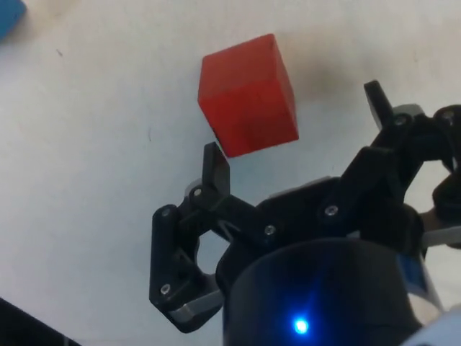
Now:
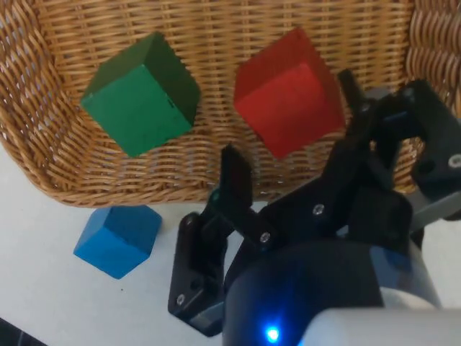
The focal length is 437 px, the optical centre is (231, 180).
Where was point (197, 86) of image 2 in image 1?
out of view
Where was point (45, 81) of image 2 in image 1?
out of view
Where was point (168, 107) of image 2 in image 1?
out of view
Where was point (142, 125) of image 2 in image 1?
out of view
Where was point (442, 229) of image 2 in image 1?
[424, 71]
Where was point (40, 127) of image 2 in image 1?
out of view
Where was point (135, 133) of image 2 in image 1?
out of view
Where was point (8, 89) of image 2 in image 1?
out of view
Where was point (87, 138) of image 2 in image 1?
out of view
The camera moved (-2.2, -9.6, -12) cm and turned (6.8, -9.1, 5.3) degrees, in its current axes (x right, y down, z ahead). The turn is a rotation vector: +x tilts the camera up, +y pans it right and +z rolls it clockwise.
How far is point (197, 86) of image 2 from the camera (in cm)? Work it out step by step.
Same point in image 1: out of view, so can't triangulate
Depth ≈ 30.3 cm
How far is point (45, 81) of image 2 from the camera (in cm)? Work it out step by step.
Same point in image 1: out of view, so can't triangulate
Depth ≈ 30.3 cm
